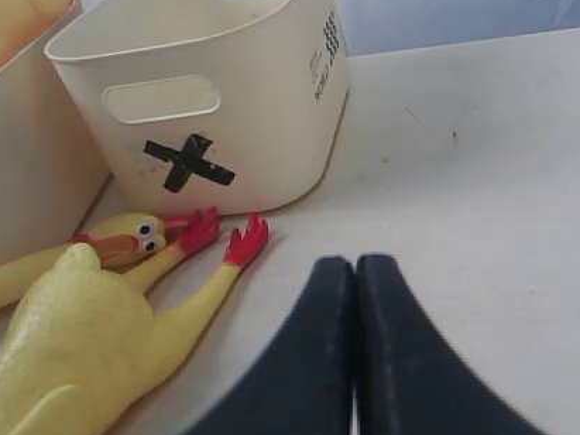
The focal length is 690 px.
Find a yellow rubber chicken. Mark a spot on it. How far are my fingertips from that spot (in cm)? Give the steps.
Where the fingertips would meet: at (351, 304), depth ≈ 12.0 cm
Yellow rubber chicken: at (89, 348), depth ≈ 33.7 cm
Forward = object depth - fingertip depth = 33.7 - 12.0 = 21.7 cm
Right of the fingertips ≈ -12.7 cm
Down from the fingertips ≈ 7.8 cm
Total distance = sqrt(forward^2 + right^2 + down^2) = sqrt(21.7^2 + (-12.7)^2 + 7.8^2) = 26.3 cm
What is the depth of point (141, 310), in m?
0.364
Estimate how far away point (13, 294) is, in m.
0.449
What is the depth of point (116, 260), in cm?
45.8
